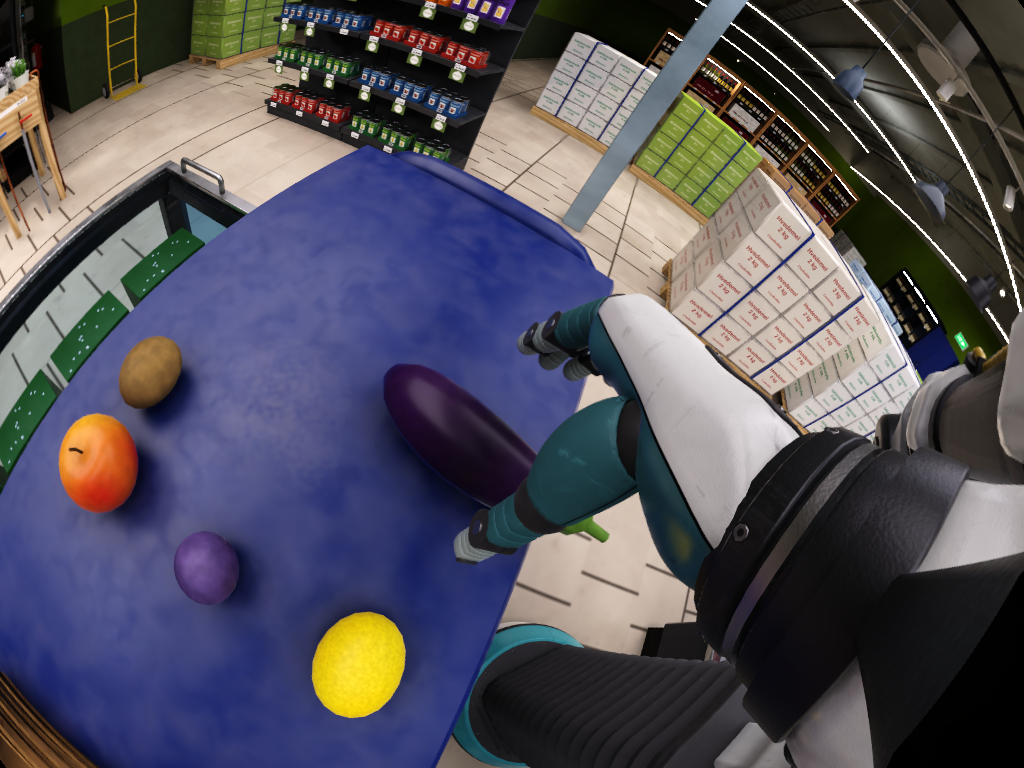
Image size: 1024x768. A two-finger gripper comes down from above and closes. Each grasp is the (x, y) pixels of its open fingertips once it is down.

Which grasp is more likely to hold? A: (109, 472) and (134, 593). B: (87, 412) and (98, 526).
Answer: B

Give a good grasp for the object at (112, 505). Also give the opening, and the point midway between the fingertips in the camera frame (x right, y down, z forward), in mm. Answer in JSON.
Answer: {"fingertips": [[78, 518], [122, 409]], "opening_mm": 90, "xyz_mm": [-294, 56, 152]}

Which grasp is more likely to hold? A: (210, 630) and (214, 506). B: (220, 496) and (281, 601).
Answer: A

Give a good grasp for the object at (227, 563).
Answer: [[214, 519], [214, 618]]

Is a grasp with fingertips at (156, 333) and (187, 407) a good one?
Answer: Yes

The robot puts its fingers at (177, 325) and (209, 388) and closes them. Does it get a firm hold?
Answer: No

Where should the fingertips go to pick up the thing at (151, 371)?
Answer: [[123, 407], [190, 351]]

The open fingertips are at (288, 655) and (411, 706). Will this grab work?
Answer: Yes

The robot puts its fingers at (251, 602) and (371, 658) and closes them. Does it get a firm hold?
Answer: No

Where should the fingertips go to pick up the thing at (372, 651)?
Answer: [[303, 640], [414, 677]]

